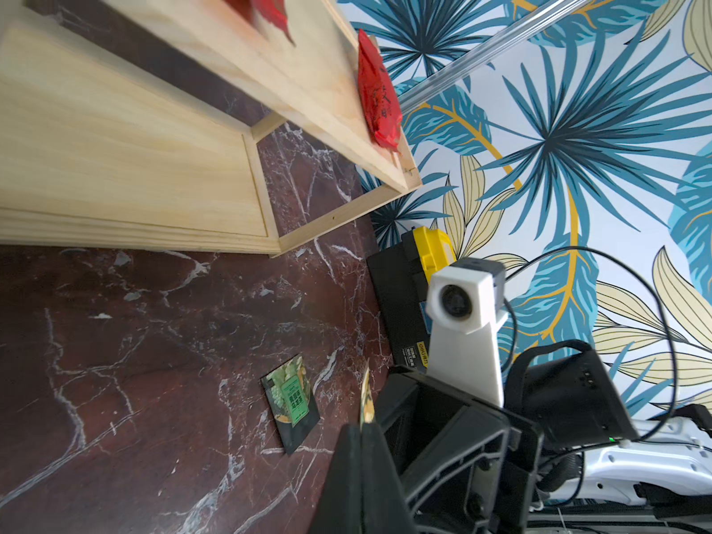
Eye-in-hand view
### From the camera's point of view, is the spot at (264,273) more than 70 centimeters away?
No

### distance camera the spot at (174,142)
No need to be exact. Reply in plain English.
Measured from the camera, the spot at (174,142) is 32 centimeters away.

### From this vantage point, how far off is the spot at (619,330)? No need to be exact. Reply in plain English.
The distance between the lens and the spot at (619,330) is 64 centimeters.

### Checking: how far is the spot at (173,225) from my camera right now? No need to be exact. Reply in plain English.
The spot at (173,225) lies at roughly 29 centimeters from the camera.

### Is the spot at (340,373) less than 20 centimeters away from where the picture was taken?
No

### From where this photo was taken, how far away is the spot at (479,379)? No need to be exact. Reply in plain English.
The depth of the spot at (479,379) is 19 centimeters.

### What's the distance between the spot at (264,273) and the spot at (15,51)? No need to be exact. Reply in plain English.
A string stretched from the spot at (264,273) to the spot at (15,51) would measure 28 centimeters.

